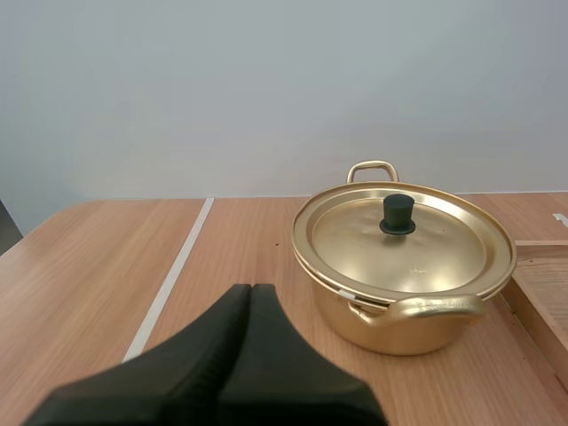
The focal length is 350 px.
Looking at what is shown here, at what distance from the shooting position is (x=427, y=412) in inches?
8.78

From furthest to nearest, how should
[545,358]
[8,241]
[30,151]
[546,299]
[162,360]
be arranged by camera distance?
1. [8,241]
2. [30,151]
3. [546,299]
4. [545,358]
5. [162,360]

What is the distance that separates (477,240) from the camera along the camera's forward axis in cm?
26.7

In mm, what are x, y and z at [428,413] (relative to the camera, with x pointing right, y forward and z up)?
(90, 222, -131)

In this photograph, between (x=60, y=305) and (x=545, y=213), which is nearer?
(x=60, y=305)

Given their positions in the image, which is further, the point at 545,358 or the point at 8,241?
the point at 8,241

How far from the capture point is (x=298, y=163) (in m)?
0.469

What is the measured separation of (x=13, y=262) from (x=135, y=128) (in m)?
0.210

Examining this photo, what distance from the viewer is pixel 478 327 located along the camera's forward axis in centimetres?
28.1

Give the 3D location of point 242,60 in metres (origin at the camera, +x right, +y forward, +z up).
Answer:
(-0.056, 0.401, 0.177)

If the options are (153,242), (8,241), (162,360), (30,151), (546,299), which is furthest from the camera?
(8,241)

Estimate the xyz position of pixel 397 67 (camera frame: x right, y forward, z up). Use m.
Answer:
(0.123, 0.396, 0.168)

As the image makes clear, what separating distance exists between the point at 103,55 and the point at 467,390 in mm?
492

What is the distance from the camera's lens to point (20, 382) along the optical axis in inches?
10.01

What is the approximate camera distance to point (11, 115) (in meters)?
0.450

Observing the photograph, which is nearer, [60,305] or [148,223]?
[60,305]

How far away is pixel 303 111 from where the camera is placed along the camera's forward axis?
430 millimetres

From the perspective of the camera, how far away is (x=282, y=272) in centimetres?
35.3

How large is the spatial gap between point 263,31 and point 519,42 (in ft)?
0.929

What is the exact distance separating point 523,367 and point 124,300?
1.105 ft

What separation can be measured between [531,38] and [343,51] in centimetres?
20.4

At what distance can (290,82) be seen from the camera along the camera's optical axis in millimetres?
412

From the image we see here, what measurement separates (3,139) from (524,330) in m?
0.644
